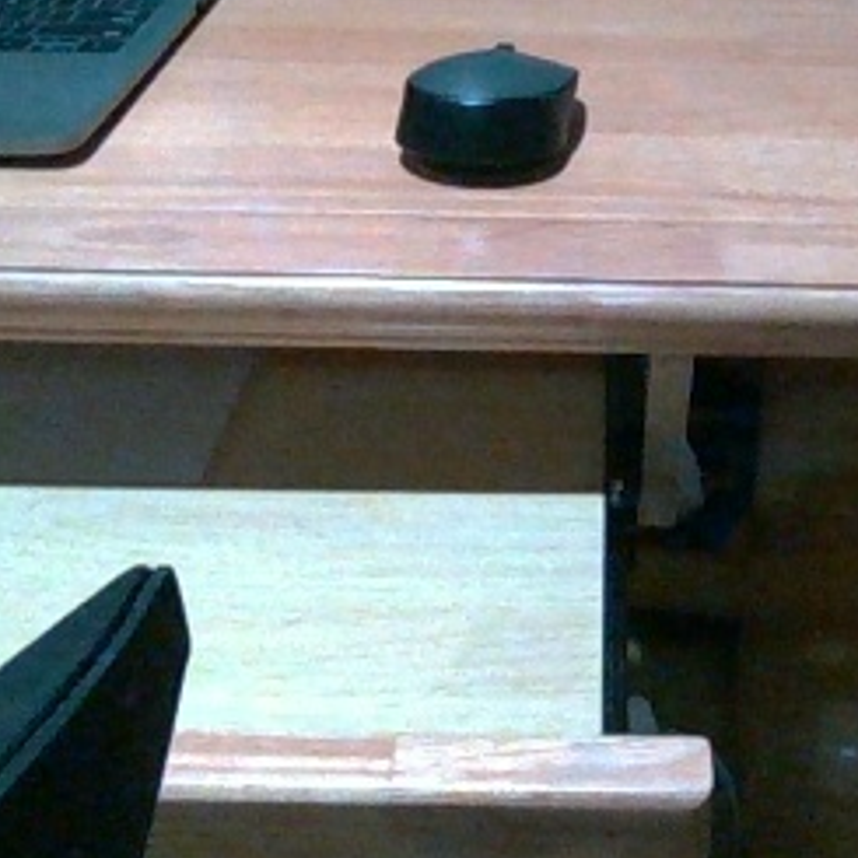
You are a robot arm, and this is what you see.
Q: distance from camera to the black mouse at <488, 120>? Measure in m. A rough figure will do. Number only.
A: 0.46
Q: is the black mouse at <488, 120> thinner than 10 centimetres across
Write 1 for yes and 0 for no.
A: 1
